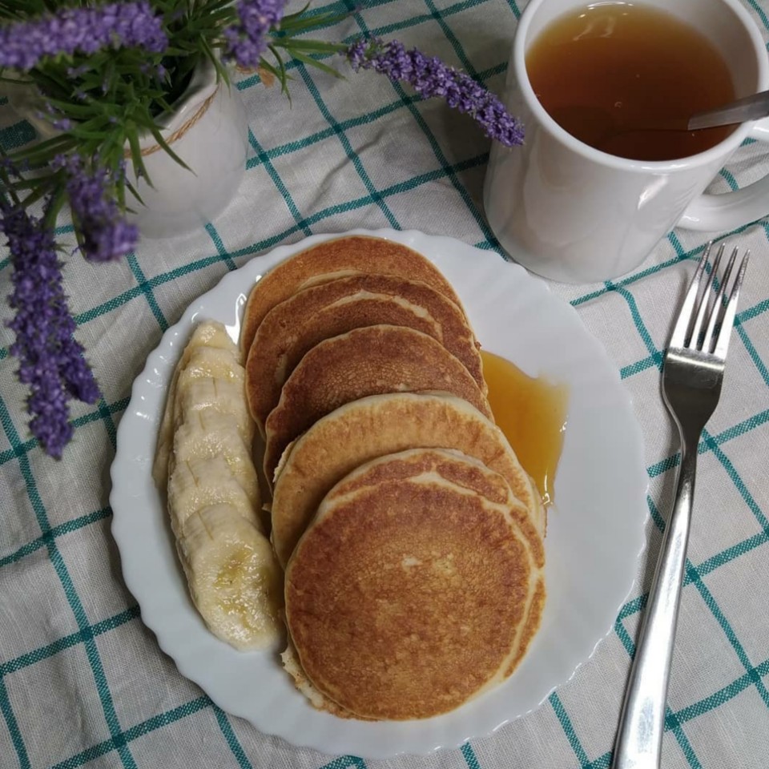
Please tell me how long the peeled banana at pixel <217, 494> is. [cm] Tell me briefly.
The real-world length of the peeled banana at pixel <217, 494> comes to approximately 11.8 cm.
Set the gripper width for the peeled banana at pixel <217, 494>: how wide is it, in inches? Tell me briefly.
The peeled banana at pixel <217, 494> measures 1.3 in across.
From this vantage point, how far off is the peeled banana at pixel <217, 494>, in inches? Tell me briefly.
The distance from the camera to the peeled banana at pixel <217, 494> is 17.7 in.
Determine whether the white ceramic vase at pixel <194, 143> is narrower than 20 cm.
Yep.
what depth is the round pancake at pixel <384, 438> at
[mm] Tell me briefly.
The round pancake at pixel <384, 438> lies at roughly 430 mm from the camera.
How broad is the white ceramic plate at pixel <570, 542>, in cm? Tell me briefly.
The breadth of the white ceramic plate at pixel <570, 542> is about 19.4 cm.
